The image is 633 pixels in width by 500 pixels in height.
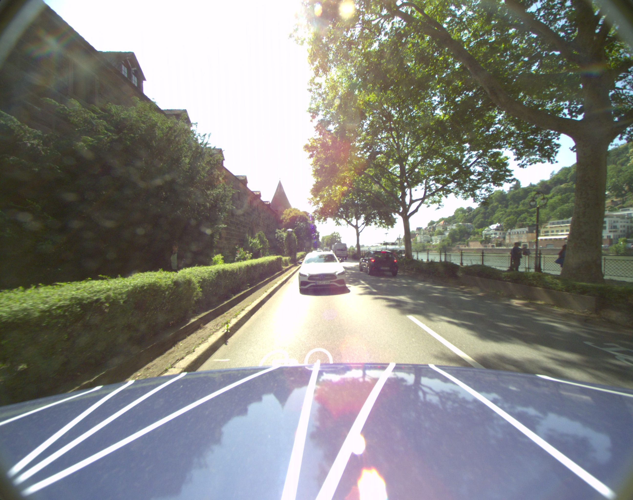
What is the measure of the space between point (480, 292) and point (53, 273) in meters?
12.5

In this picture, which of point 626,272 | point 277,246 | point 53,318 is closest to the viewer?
point 53,318

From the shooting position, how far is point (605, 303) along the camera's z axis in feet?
15.9

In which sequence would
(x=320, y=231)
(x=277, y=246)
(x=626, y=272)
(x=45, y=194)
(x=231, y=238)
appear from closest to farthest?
(x=45, y=194) → (x=626, y=272) → (x=231, y=238) → (x=277, y=246) → (x=320, y=231)

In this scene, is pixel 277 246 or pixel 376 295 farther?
pixel 277 246

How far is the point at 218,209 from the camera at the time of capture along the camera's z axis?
37.8 feet

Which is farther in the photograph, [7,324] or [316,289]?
[316,289]

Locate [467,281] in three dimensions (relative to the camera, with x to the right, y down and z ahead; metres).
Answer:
(6.09, 1.17, 9.06)

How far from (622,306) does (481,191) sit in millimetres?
21071

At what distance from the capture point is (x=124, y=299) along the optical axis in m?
2.81

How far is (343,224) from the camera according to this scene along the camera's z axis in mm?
52661

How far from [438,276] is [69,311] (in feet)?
40.6

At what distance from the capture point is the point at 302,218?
48833 mm

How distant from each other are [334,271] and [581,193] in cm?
820

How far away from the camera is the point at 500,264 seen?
14.4 meters

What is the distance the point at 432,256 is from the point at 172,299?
2512cm

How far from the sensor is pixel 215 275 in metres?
5.26

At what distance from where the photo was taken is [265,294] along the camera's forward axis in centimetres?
762

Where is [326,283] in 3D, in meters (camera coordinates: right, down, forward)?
(0.35, 1.20, 8.54)

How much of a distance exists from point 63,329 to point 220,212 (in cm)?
894

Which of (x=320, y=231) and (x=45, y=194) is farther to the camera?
(x=320, y=231)

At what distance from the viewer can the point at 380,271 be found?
38.5 ft

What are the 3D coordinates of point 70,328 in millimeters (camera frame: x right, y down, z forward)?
(-2449, 750, 2201)
